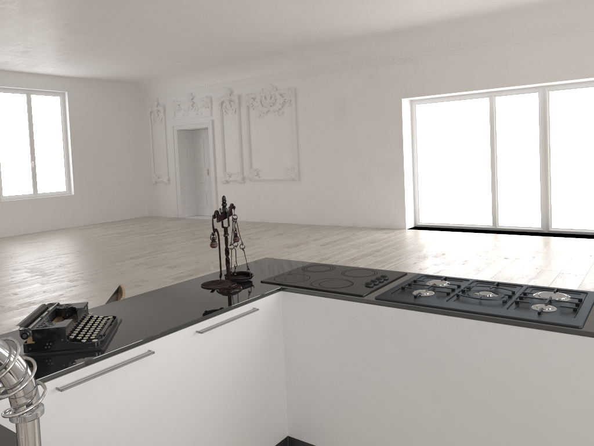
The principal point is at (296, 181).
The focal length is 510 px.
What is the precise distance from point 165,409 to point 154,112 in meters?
13.2

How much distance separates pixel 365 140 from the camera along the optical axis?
35.0 ft

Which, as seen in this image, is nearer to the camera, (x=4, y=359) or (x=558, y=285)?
(x=4, y=359)

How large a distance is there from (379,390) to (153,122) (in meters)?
13.3

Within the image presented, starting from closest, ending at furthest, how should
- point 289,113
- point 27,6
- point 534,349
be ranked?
point 534,349 < point 27,6 < point 289,113

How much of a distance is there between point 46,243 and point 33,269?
285 cm

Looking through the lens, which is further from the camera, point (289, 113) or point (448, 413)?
point (289, 113)

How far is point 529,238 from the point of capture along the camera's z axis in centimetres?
859

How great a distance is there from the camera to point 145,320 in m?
2.17

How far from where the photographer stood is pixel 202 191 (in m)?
14.4

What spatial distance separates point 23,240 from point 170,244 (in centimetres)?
386

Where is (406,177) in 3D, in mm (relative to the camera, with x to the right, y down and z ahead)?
(2207, -91, 10297)

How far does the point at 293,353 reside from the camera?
2616 millimetres

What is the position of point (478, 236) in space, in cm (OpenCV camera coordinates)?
(322, 96, 909)

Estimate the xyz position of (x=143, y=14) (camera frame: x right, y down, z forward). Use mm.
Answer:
(-2352, -2559, 7860)

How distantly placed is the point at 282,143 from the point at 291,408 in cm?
952

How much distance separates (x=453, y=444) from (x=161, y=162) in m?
13.2

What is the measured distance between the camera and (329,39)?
399 inches

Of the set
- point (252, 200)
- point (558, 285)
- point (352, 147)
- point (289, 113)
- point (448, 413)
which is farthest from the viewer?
point (252, 200)

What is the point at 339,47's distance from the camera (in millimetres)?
10617

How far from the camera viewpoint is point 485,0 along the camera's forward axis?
7.92 meters

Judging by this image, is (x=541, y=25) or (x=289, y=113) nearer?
(x=541, y=25)

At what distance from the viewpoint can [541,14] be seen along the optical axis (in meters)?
8.43
